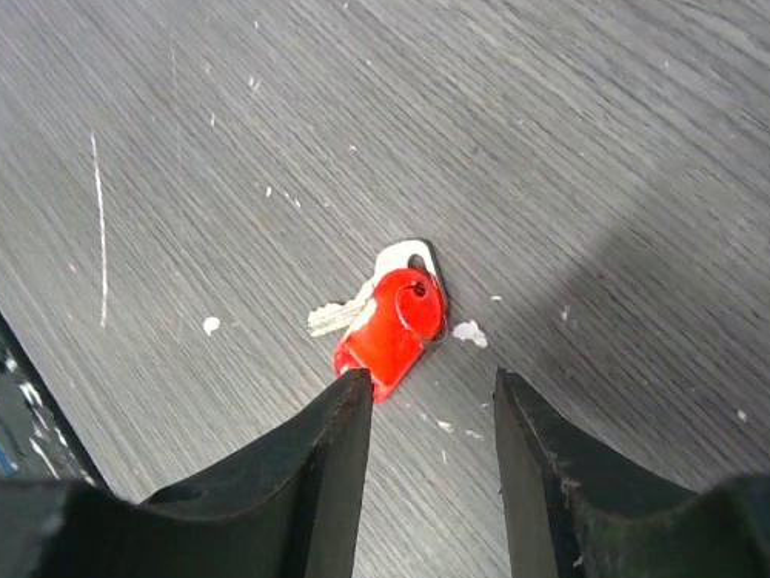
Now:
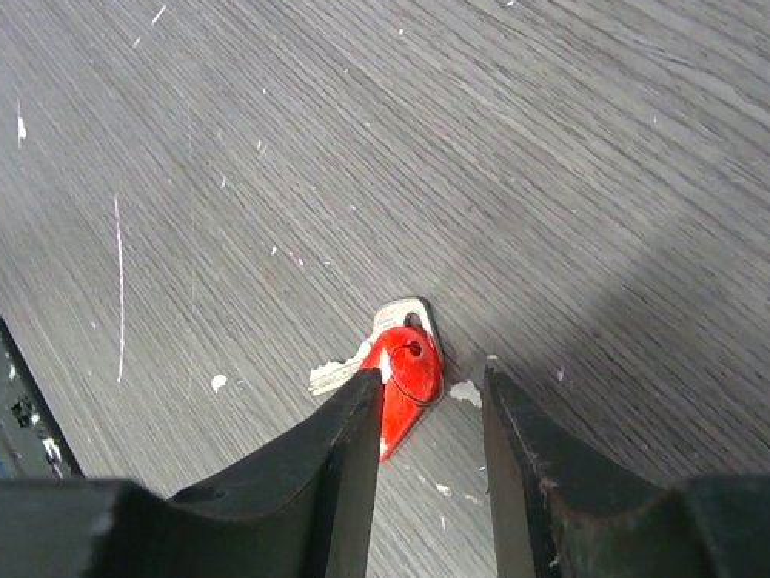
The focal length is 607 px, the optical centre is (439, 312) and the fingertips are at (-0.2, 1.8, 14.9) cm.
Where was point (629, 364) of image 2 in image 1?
[631, 304]
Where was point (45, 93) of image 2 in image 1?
[6, 20]
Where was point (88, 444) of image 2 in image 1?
[71, 390]
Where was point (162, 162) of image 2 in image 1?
[143, 98]
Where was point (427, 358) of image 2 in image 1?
[431, 298]
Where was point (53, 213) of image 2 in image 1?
[21, 151]
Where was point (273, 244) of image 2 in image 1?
[268, 185]
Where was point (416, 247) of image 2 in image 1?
[420, 189]
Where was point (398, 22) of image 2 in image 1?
out of view
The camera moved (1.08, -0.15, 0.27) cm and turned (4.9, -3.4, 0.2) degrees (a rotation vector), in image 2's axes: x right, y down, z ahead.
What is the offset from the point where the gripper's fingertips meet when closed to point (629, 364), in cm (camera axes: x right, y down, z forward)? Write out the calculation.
Same point in image 1: (631, 304)
Lens distortion: small
Without the rotation = (631, 304) rotated by (-4.9, 3.4, -0.2) degrees = (672, 356)
Parallax in x = 672 − 629 = 43 px
Pixels from centre = 672 − 439 = 233 px
Depth = (focal length × move right − pixels from centre × move ahead) ÷ parallax = (607 × 1.08 − 233 × 0.27) ÷ 43 = (655.56 − 62.91) ÷ 43 = 592.65 ÷ 43 = 13.8 cm
Right of the camera = (x − centre x) × depth ÷ focal length = (629 − 439) × 13.8 ÷ 607 = 4.3 cm
Down from the camera = (y − centre y) × depth ÷ focal length = (364 − 312) × 13.8 ÷ 607 = 1.2 cm
From the fingertips = (right, down, depth) − fingertips = (4.3, 1.2, 13.8) − (-0.2, 1.8, 14.9) = (4.5, -0.6, -1.1) cm
Would closing now pinch that exact spot? maybe
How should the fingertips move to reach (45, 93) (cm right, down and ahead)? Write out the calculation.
Same point in image 1: (6, 20)
Lens distortion: small, but there's too little parallax to triangulate reliably
Depth ≈ 27.9 cm
Right of the camera ≈ -18.4 cm
Down from the camera ≈ -10.2 cm
From the fingertips = (right, down, depth) − fingertips = (-18.4, -10.2, 27.9) − (-0.2, 1.8, 14.9) = (-18.2, -12.0, 13.0) cm
Would closing now pinch that exact spot? no
